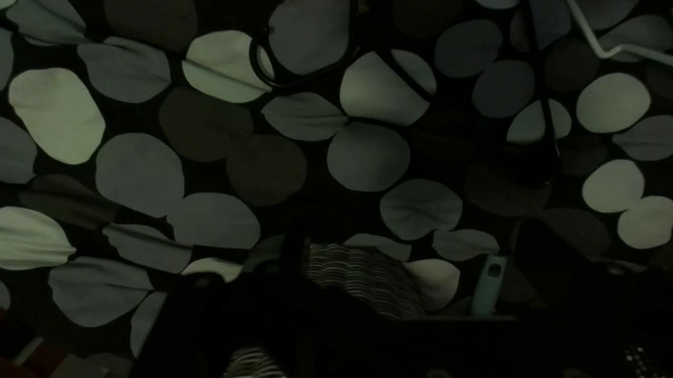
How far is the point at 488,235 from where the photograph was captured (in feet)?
1.33

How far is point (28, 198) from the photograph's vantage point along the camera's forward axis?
424mm

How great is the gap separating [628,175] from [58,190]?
580mm

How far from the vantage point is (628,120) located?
13.48 inches

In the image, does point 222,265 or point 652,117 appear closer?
point 652,117

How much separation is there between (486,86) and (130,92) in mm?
329

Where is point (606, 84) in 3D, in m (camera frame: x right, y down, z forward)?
(0.229, -0.091, 0.331)

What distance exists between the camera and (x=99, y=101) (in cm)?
37.4

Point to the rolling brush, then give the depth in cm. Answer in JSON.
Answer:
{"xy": [486, 294], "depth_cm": 43.8}

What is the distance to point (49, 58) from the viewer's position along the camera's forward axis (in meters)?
0.36

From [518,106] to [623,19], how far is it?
9.8cm

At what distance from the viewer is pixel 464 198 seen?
400 millimetres

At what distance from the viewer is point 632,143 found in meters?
0.35

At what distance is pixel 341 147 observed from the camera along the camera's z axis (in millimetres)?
386

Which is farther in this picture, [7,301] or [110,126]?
[7,301]

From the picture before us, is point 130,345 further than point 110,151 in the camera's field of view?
Yes

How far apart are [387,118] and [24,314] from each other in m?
0.50

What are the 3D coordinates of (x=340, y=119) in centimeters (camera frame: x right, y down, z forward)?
(0.2, -6.8, 36.8)
